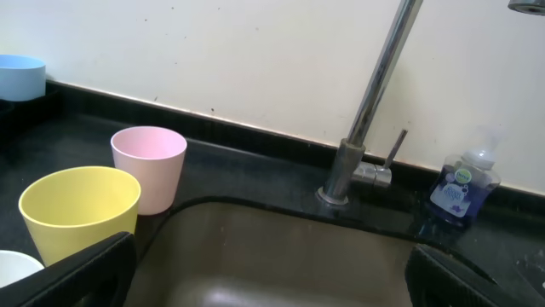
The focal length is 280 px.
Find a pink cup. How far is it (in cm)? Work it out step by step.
Location: (148, 147)
Opposite edges: (145, 126), (161, 212)
Span in the image = √((161 − 145)² + (212 − 126)²) = 87 px
True span ≈ 10.4 cm
Depth = focal length × true span ÷ span in the image = 280 × 10.4 ÷ 87 = 33.5 cm
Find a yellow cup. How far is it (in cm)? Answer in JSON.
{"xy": [78, 205], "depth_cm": 24.8}
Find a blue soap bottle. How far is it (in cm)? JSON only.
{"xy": [468, 179], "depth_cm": 44.5}
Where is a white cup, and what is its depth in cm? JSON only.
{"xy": [20, 265], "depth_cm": 22.5}
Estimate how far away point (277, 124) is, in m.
0.508
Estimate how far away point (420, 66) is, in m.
0.462
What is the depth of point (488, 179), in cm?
44.2
